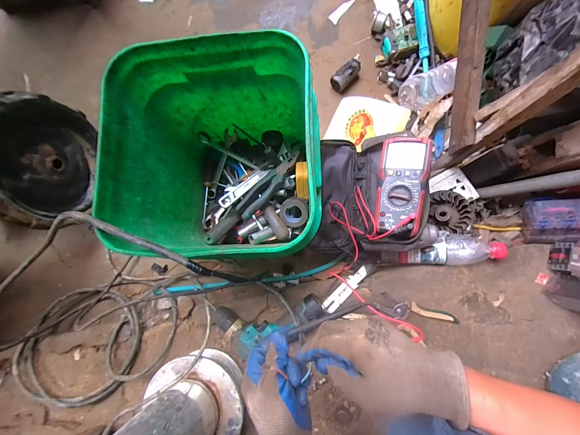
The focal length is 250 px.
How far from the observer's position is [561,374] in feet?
1.447

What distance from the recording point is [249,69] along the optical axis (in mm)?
401

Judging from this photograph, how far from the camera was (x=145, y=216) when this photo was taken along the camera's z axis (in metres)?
0.423

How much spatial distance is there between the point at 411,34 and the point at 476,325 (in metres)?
0.691

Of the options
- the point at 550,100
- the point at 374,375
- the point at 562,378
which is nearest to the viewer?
the point at 374,375

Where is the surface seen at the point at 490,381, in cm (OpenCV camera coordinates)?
(19.1, 15.7, 23.5)

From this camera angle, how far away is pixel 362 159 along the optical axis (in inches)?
21.17

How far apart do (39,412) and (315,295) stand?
0.770 metres

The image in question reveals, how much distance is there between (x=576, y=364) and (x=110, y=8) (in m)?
1.440

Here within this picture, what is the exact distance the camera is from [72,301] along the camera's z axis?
706 millimetres

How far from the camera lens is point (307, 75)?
0.322m

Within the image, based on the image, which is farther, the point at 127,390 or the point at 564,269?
the point at 127,390

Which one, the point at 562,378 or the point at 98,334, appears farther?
the point at 98,334

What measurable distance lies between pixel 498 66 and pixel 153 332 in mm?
948

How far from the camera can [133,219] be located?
399mm

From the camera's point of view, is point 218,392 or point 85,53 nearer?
point 218,392

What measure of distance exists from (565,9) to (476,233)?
1.295 ft

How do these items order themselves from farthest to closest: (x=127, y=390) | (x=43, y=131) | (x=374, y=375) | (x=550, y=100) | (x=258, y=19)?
1. (x=258, y=19)
2. (x=127, y=390)
3. (x=43, y=131)
4. (x=550, y=100)
5. (x=374, y=375)

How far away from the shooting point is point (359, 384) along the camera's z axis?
24.1cm

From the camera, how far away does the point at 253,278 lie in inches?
14.42

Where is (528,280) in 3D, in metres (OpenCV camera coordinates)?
(0.488, 0.129, 0.504)

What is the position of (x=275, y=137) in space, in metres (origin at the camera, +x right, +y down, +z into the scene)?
(-0.037, -0.198, 0.608)

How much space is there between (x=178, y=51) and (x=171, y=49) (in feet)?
0.033
